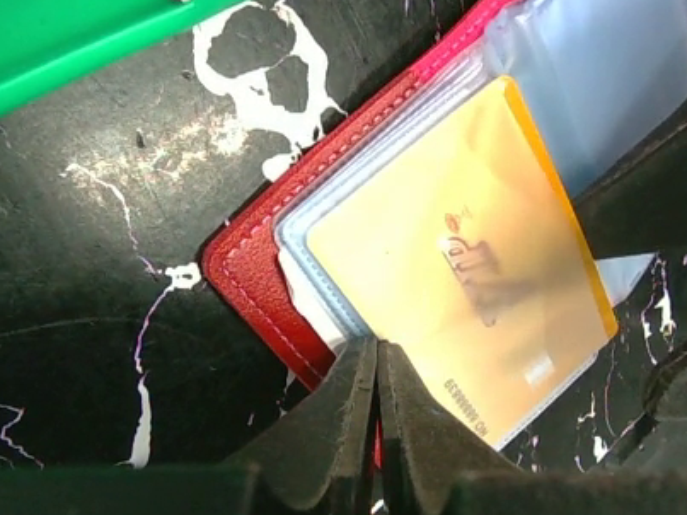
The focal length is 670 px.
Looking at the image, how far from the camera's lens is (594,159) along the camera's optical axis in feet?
0.557

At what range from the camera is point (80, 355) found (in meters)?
0.116

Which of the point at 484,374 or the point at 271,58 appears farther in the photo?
the point at 484,374

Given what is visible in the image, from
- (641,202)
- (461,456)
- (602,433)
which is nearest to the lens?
(461,456)

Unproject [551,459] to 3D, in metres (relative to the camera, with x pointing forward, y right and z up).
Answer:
(0.219, 0.070, -0.068)

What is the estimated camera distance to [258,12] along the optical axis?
11.9 cm

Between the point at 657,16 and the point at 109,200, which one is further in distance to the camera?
the point at 657,16

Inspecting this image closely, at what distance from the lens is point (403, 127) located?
0.137 meters

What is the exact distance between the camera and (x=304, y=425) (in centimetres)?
9.2

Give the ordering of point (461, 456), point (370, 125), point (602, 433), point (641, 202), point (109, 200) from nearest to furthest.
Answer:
point (461, 456) < point (109, 200) < point (370, 125) < point (641, 202) < point (602, 433)

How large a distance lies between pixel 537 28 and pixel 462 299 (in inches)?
2.50

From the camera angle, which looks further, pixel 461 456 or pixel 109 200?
pixel 109 200

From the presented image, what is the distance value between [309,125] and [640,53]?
0.099 meters

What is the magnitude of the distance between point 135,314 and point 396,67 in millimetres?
72

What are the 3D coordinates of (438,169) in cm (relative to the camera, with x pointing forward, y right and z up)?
(13.9, 2.0, 1.8)

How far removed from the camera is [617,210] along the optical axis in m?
0.158

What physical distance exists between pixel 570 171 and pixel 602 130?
16 mm

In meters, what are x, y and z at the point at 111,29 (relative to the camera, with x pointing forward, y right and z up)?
(0.073, -0.025, 0.024)

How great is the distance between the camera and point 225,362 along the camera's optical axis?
0.133 m

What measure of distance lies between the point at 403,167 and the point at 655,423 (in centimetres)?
20.1

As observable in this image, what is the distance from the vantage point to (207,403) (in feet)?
0.436

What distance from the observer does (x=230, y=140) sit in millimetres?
122

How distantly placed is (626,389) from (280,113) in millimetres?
178
